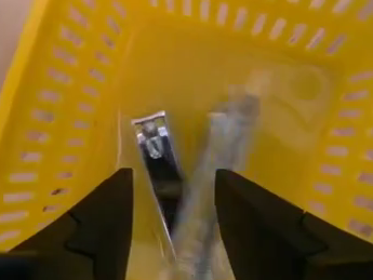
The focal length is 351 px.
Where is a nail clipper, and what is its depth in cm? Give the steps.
Position in the image: (158, 149)
Opposite edges: (148, 115), (177, 213)
Size in pixels = sqrt((177 - 148)**2 + (213 - 115)**2) = 102 px
True size ~ 3.9 cm
Distance = focal length * true size / size in pixels = 351 * 3.9 / 102 = 13.4 cm
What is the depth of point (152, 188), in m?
0.136
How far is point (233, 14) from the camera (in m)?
0.127
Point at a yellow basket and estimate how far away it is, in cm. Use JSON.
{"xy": [283, 91], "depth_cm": 13.9}
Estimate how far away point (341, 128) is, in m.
0.124
